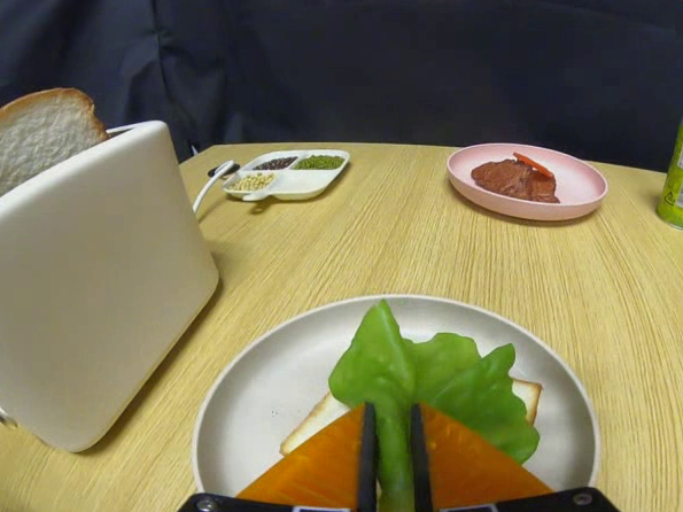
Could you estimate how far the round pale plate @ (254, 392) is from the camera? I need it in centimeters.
20
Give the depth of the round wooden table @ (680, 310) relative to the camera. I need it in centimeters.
22
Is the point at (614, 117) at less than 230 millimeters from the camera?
no
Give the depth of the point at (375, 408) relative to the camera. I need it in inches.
5
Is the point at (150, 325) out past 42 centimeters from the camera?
no
